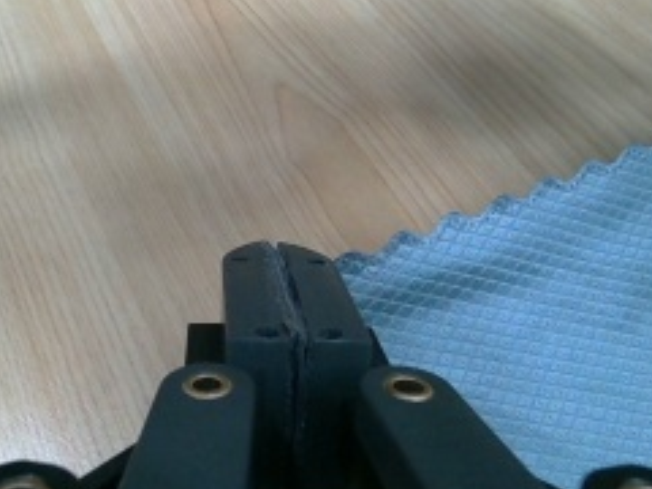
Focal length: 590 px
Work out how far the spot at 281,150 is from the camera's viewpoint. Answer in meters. 0.184 meters.
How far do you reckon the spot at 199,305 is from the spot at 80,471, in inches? 1.9 inches.
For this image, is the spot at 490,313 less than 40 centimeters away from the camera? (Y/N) Y.
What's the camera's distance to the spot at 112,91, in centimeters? 18.6 centimeters.
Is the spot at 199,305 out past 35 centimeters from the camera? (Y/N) N.
